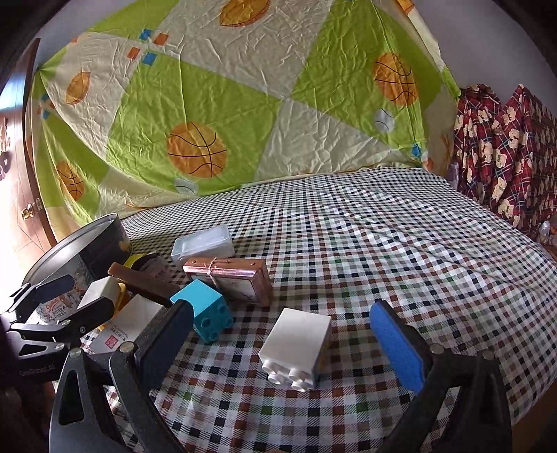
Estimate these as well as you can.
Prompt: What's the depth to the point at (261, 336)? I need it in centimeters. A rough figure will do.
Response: About 15 centimeters.

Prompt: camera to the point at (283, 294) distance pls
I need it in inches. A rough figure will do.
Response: That's 7 inches.

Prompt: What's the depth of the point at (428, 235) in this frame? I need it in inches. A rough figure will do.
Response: Maybe 9 inches.

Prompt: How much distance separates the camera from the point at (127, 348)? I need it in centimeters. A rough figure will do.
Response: 6 centimeters or so.

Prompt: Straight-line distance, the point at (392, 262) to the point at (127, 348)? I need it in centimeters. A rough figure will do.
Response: Best guess: 22 centimeters.

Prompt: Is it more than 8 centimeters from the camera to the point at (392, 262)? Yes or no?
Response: Yes.

